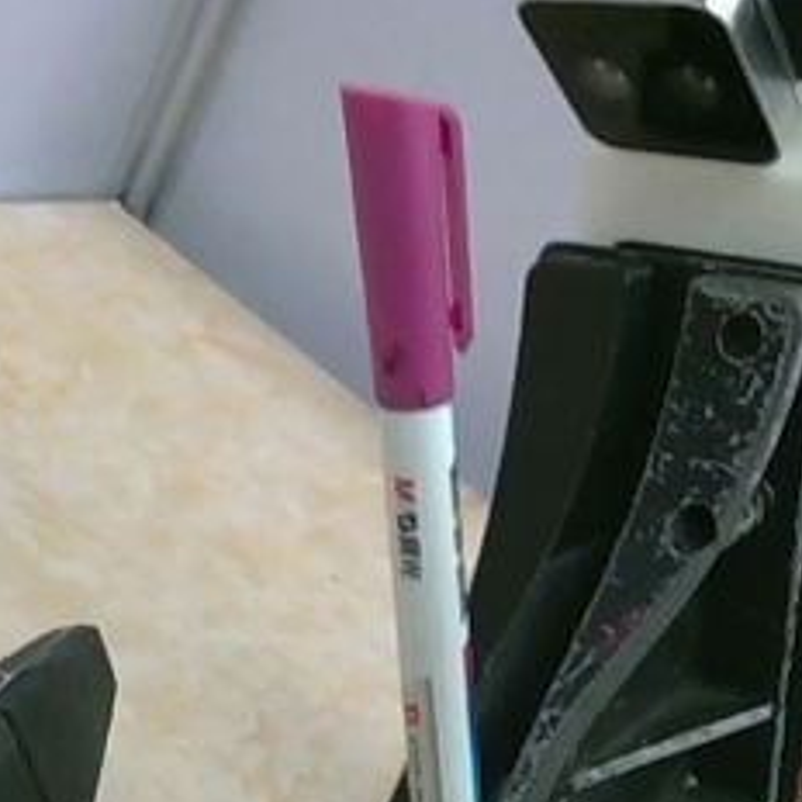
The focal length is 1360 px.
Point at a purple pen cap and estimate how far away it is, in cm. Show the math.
Location: (406, 143)
Endpoints: (399, 95), (434, 404)
Size in pixels = sqrt((434 - 399)^2 + (404 - 95)^2) = 311 px
Actual size: about 3.8 cm
Depth = focal length * actual size / size in pixels = 1360 * 3.8 / 311 = 16.6 cm
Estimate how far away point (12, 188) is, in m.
0.88
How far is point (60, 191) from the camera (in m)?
0.91
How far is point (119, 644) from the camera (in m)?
0.55
